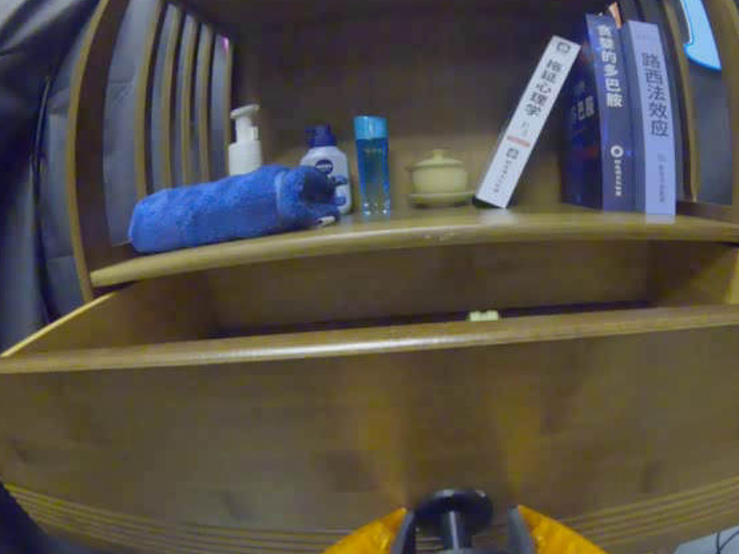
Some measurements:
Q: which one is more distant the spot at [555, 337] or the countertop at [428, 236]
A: It would be the countertop at [428, 236].
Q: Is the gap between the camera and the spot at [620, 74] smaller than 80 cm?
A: Yes.
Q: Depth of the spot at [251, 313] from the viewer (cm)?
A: It's about 45.3 cm away.
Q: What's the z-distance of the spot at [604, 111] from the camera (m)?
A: Depth: 0.370 m.
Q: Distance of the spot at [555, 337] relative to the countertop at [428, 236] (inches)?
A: Roughly 6.6 in.
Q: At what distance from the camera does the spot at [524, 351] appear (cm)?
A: It's 11.3 cm away.
